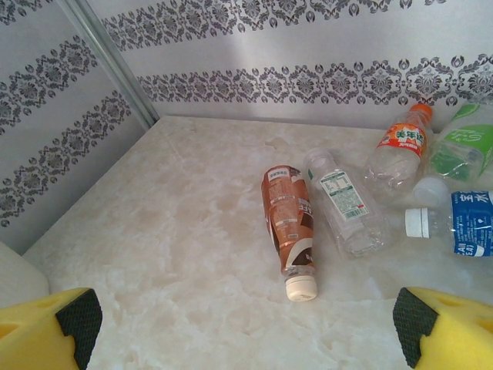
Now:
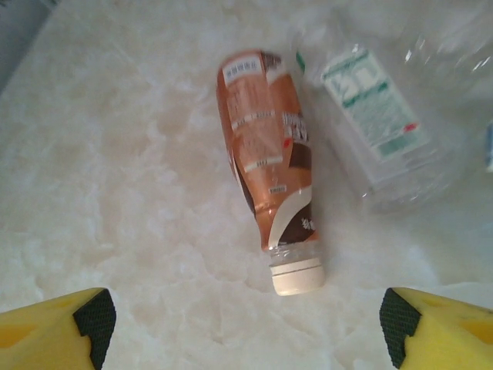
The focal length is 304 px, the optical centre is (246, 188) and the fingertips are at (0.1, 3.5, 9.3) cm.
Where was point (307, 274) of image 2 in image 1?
[307, 283]
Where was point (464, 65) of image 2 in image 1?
[393, 183]
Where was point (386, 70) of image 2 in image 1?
[351, 180]
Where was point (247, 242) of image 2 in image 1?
[271, 274]
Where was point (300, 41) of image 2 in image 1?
[311, 164]
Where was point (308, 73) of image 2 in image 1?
[313, 179]
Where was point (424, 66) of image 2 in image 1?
[374, 182]
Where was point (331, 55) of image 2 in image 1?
[327, 172]
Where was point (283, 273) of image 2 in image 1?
[292, 282]
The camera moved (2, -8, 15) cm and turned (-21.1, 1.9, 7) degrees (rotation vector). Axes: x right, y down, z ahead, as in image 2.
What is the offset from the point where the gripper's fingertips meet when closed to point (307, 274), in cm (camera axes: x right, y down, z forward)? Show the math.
Match in image 1: (307, 283)
Lens distortion: small
Without the rotation = (307, 283) rotated by (21.1, -1.9, -7) degrees = (298, 161)
Disparity in y = 161 - 274 = -113 px
Pixels from centre = 161 - 188 = -27 px
Depth = (focal length * move down - pixels from centre * move ahead) / disparity = (304 * (-8) - (-27) * 15) / (-113) = (-2432 - (-405)) / (-113) = -2027 / (-113) = 17.9 cm
Right of the camera = (x - centre x) * depth / focal length = (307 - 246) * 17.9 / 304 = 3.6 cm
Down from the camera = (y - centre y) * depth / focal length = (274 - 188) * 17.9 / 304 = 5.1 cm
Offset = (right, down, depth) - fingertips = (3.6, 5.1, 17.9) - (0.1, 3.5, 9.3) = (3.5, 1.6, 8.6) cm
If I closed now, would that point be between the fingertips? no
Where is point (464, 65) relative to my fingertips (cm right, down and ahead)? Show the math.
Match in image 1: (393, 183)
Lens distortion: small
Without the rotation = (393, 183) rotated by (21.1, -1.9, -7) degrees = (384, 47)
Disparity in x = 384 - 464 = -80 px
Pixels from centre = 384 - 246 = 138 px
Depth = (focal length * move right - pixels from centre * move ahead) / disparity = (304 * 2 - 138 * 15) / (-80) = (608 - 2070) / (-80) = -1462 / (-80) = 18.3 cm
Right of the camera ≈ 13.3 cm
Down from the camera ≈ -7.5 cm
Offset = (right, down, depth) - fingertips = (13.3, -7.5, 18.3) - (0.1, 3.5, 9.3) = (13.2, -11.0, 9.0) cm
If I closed now, would that point be between the fingertips? no
